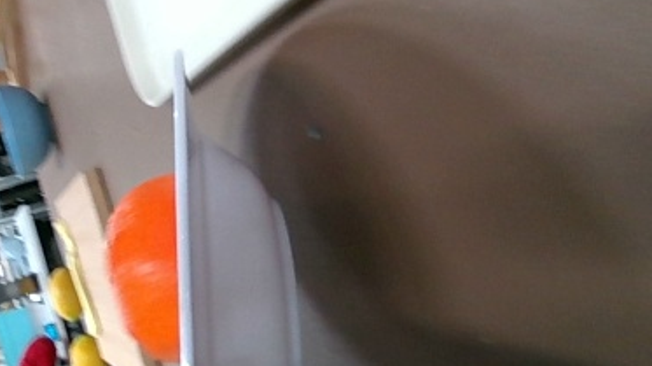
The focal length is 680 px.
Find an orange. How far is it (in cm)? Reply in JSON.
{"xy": [140, 237], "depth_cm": 22.7}
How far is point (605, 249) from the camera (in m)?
0.154
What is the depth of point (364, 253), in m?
0.249
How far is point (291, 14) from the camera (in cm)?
25.5
